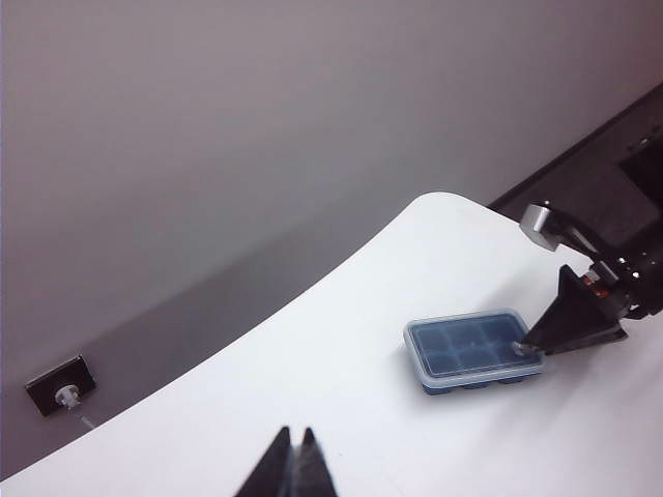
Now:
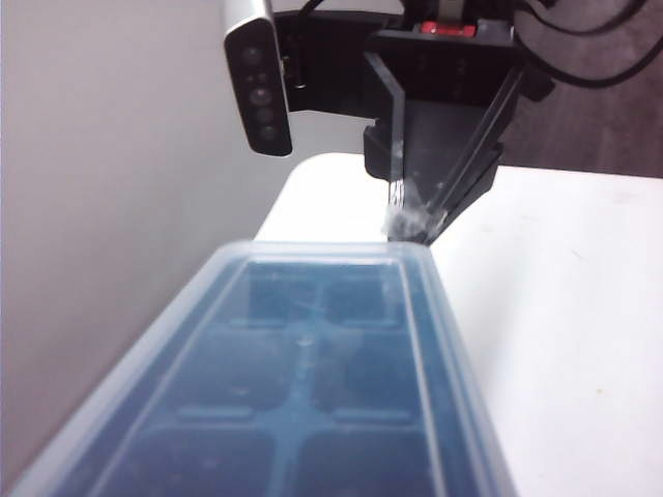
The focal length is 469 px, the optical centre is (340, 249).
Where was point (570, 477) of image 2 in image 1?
out of view
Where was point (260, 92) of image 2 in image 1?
moved
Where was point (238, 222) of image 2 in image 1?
[336, 218]
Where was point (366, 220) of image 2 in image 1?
[476, 272]
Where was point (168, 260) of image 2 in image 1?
[267, 228]
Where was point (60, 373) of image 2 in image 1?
[144, 286]
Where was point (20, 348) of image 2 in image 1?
[125, 252]
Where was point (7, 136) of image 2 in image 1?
[197, 73]
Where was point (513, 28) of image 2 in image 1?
moved
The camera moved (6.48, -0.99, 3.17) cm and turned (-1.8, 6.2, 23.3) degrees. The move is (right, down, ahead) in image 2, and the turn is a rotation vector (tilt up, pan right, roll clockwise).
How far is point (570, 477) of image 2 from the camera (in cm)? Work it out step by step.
Match in image 1: out of view, so can't triangulate
Depth ≈ 30.3 cm
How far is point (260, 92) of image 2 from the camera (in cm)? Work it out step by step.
Match in image 1: it moved, so can't triangulate
Depth ≈ 19.7 cm
